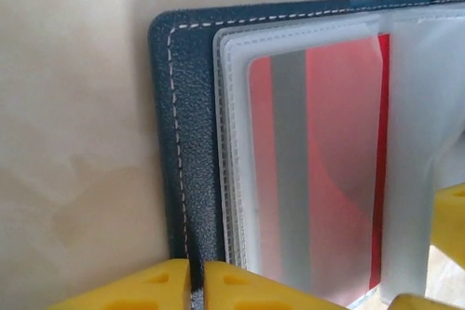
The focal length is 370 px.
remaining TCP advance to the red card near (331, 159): 0.024 m
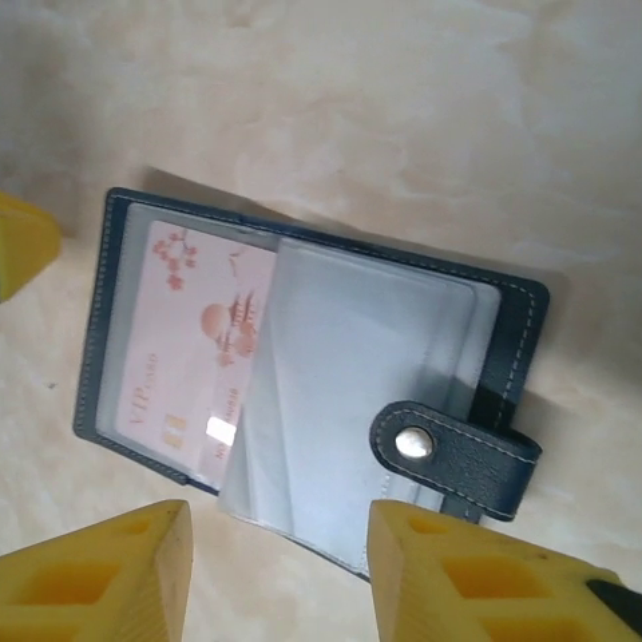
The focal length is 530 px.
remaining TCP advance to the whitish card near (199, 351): 0.099 m
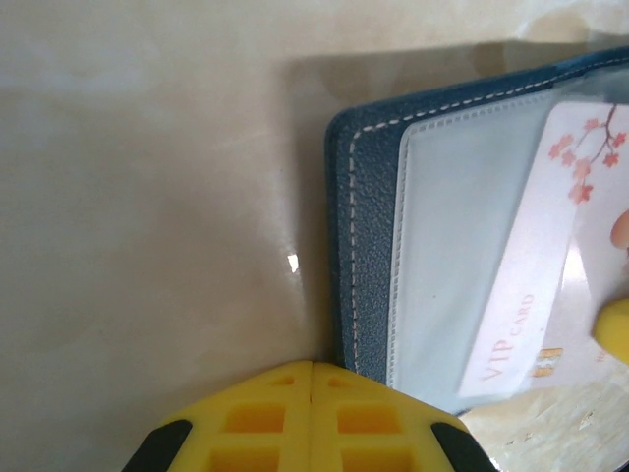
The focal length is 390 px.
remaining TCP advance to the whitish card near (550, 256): 0.018 m
